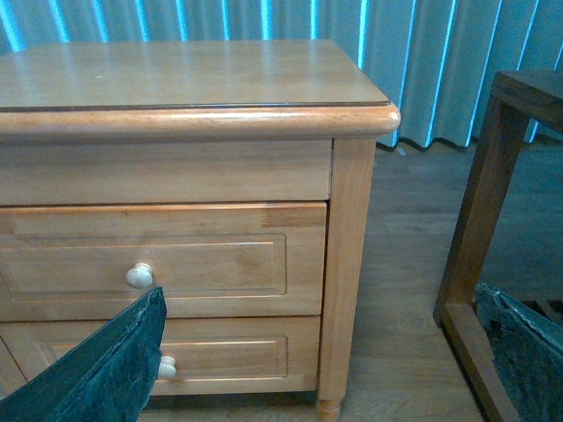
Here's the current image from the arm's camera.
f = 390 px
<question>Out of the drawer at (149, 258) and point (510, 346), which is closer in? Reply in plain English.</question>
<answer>Measured from the camera, the closer of the drawer at (149, 258) and point (510, 346) is point (510, 346).</answer>
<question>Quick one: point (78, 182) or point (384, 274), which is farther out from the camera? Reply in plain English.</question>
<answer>Checking point (384, 274) against point (78, 182), the farther from the camera turns out to be point (384, 274).</answer>
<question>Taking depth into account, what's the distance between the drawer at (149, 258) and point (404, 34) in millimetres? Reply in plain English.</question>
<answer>The real-world distance between the drawer at (149, 258) and point (404, 34) is approximately 1303 mm.</answer>
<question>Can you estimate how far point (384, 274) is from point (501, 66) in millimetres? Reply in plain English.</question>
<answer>As the crow flies, point (501, 66) to point (384, 274) is 1032 mm.</answer>
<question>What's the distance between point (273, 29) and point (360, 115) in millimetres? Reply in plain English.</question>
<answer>In the real scene, point (273, 29) and point (360, 115) are separated by 1144 mm, point to point.</answer>
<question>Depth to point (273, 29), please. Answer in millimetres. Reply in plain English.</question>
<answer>Relative to the camera, point (273, 29) sits at a depth of 1313 mm.</answer>
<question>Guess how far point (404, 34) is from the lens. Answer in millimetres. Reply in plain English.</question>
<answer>Point (404, 34) lies at roughly 1352 mm from the camera.</answer>
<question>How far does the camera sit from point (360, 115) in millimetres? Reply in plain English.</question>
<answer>The distance between the camera and point (360, 115) comes out to 310 mm.</answer>
